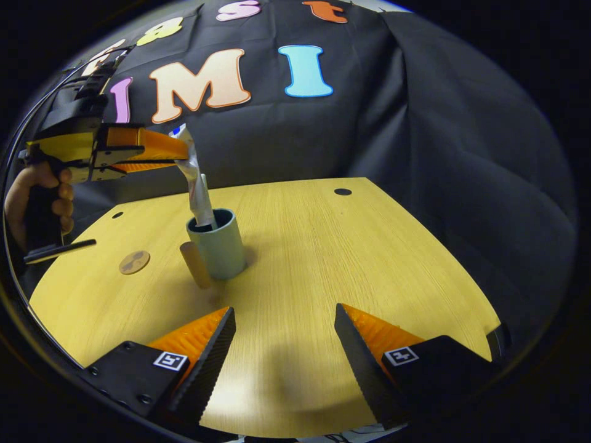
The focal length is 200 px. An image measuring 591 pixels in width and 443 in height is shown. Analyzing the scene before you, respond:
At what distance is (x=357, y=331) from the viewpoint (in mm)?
100

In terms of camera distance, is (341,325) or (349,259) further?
(349,259)

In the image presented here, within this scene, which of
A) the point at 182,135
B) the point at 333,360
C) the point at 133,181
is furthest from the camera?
the point at 133,181

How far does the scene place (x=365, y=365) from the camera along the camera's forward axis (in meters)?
0.07

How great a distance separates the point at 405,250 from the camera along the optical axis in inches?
12.98

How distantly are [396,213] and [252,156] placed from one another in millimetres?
490

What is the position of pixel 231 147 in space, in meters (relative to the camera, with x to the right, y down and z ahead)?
(-0.210, -0.284, 0.595)

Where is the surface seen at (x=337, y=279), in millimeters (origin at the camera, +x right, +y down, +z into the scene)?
(64, 98, 283)

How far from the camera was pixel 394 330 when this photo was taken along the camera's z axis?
0.10m

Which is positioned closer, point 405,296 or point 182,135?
point 182,135

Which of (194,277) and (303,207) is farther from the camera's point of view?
(303,207)

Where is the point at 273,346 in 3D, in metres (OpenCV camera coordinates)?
(-0.024, 0.165, 0.185)

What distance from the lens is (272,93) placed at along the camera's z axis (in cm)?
50.6

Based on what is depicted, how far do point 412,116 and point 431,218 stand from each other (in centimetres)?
46.1

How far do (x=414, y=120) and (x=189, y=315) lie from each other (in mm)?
922

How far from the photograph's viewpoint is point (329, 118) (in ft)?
1.88

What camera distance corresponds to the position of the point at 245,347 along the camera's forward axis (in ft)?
0.60

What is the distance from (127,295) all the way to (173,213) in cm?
34.9

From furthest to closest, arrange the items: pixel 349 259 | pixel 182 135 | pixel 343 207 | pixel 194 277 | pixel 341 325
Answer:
1. pixel 343 207
2. pixel 349 259
3. pixel 194 277
4. pixel 182 135
5. pixel 341 325

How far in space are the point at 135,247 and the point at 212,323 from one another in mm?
422

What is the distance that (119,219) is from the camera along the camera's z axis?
1.662 feet

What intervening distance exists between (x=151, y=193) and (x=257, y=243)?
1.913ft

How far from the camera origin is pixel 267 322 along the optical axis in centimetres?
21.8
